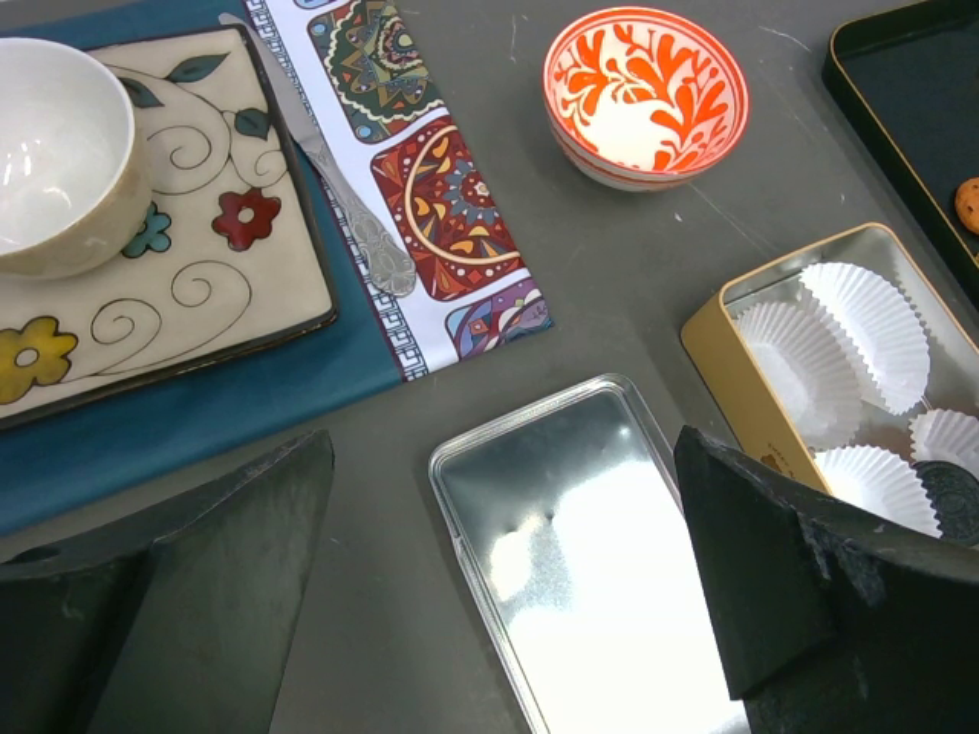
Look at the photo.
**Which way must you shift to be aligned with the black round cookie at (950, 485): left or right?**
Right

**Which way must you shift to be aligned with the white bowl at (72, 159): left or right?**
Left

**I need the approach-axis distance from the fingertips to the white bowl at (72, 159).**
~20.5 cm

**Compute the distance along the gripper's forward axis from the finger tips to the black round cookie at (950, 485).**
~7.2 cm

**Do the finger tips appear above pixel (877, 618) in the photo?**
Yes

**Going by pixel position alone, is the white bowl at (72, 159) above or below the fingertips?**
Above

